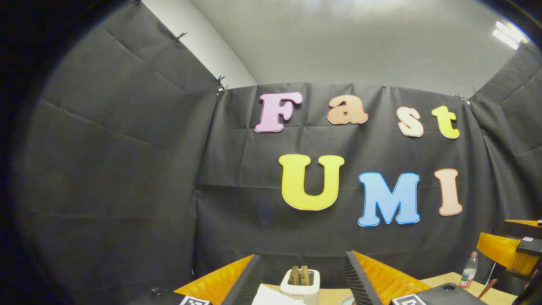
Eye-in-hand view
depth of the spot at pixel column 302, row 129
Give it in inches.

43.4

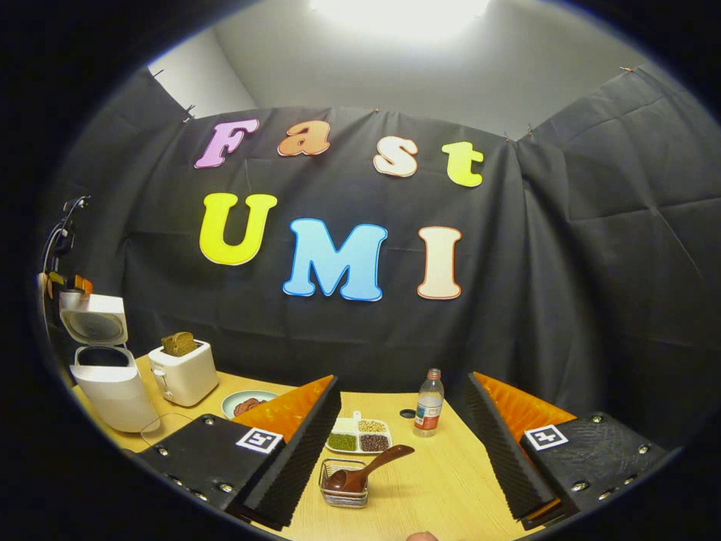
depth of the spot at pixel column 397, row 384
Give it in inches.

32.9

